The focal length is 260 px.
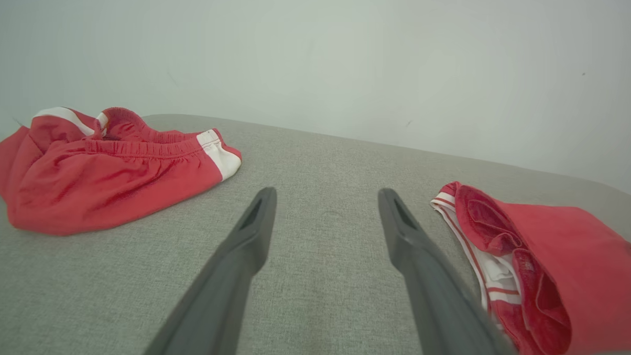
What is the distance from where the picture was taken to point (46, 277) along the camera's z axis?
0.582 ft

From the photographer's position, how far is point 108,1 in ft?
1.71

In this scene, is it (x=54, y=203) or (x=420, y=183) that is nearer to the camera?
(x=54, y=203)

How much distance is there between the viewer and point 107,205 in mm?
222

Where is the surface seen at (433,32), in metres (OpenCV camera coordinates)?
(0.252, -0.309, 0.537)

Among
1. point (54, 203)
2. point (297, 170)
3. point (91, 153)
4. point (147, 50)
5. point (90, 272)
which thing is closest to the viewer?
point (90, 272)

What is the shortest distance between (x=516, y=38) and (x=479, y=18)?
3.94 inches

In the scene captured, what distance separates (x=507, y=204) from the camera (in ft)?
0.87

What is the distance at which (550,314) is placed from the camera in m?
0.17

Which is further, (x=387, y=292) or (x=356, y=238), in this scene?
(x=356, y=238)

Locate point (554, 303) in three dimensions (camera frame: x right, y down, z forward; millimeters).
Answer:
(184, 97, 178)

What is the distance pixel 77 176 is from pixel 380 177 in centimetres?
32.8

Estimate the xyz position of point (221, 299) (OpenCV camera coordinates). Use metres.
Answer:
(-0.024, 0.031, 0.062)

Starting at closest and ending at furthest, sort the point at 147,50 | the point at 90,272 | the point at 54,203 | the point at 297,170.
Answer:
the point at 90,272, the point at 54,203, the point at 297,170, the point at 147,50

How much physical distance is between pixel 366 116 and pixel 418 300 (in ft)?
1.96

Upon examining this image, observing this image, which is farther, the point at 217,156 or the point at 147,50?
the point at 147,50

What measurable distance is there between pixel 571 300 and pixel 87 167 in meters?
0.41

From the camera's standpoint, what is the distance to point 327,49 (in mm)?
557

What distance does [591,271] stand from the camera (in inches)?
7.55

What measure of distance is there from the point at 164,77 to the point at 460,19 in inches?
26.22

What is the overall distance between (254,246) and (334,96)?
1.874ft

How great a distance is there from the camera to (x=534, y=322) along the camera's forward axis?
0.587 feet

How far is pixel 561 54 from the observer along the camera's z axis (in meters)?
0.55
